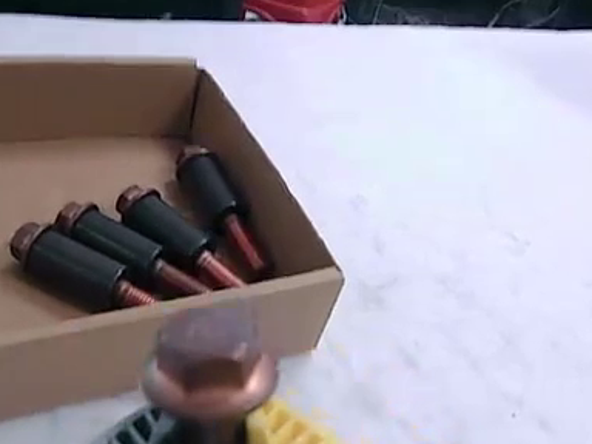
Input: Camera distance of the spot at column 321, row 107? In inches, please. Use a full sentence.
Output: The spot at column 321, row 107 is at a depth of 16.0 in.
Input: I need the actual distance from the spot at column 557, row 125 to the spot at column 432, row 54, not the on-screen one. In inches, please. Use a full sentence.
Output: The 3D distance between the spot at column 557, row 125 and the spot at column 432, row 54 comes to 3.8 in.
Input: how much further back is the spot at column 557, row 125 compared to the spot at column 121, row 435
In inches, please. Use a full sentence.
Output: The depth of the spot at column 557, row 125 minus the depth of the spot at column 121, row 435 comes out to 13.9 in.
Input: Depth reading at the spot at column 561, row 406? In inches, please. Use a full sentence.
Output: From the viewpoint of this photo, the spot at column 561, row 406 is 10.6 in away.
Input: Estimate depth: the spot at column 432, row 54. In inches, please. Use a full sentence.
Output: The image puts the spot at column 432, row 54 at a depth of 19.6 in.
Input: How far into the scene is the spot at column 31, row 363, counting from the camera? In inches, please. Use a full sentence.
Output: The z-distance from the camera to the spot at column 31, row 363 is 7.5 in.
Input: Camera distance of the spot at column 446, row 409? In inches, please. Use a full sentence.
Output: The z-distance from the camera to the spot at column 446, row 409 is 10.0 in.
